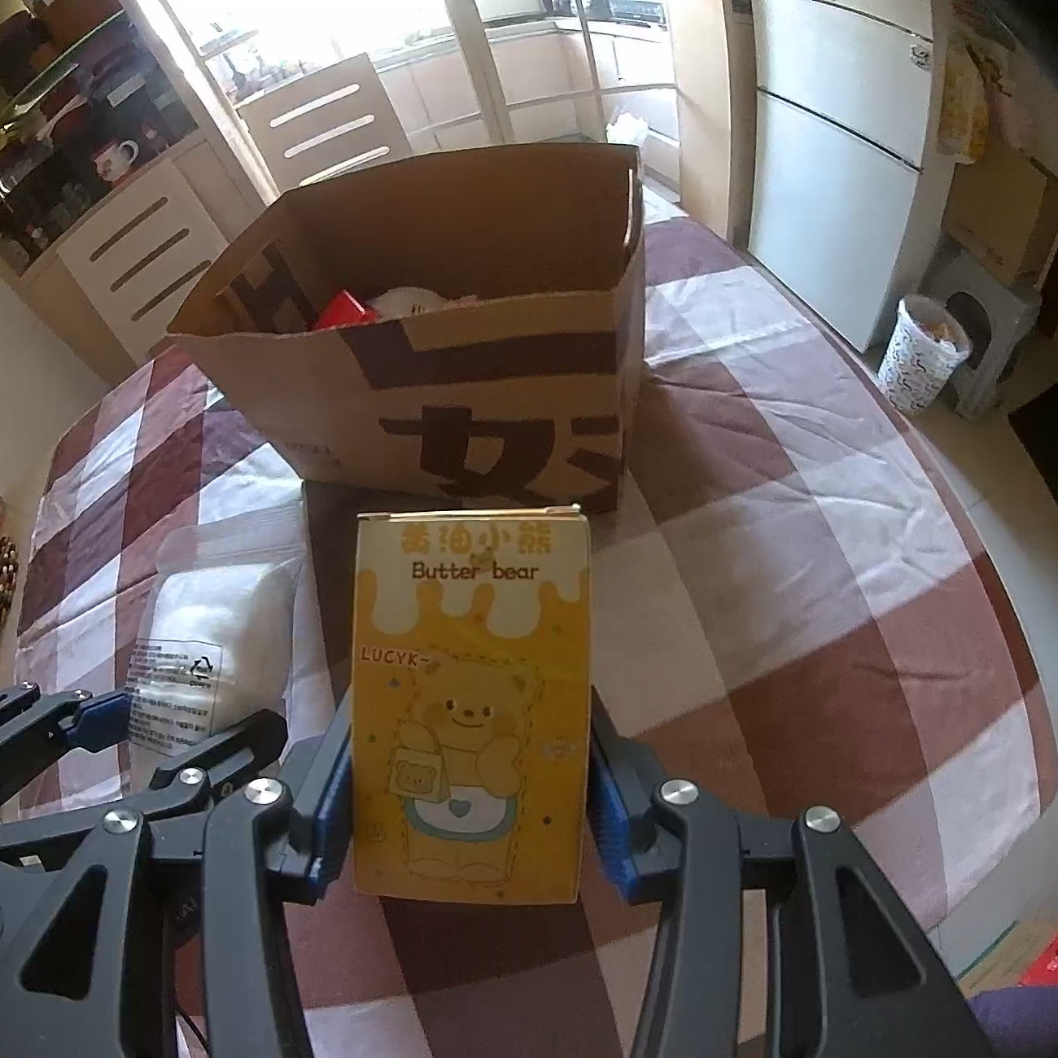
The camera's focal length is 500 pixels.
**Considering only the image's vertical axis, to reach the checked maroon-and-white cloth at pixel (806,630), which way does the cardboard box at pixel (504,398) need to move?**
down

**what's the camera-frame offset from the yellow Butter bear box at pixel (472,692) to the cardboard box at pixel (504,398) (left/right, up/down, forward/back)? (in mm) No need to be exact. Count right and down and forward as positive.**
[13, -89, 101]

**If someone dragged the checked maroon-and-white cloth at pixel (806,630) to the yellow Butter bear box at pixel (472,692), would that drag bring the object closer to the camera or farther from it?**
closer

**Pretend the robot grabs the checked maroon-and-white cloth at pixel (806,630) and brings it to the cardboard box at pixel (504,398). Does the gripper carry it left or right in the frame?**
left

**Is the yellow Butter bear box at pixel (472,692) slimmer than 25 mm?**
no

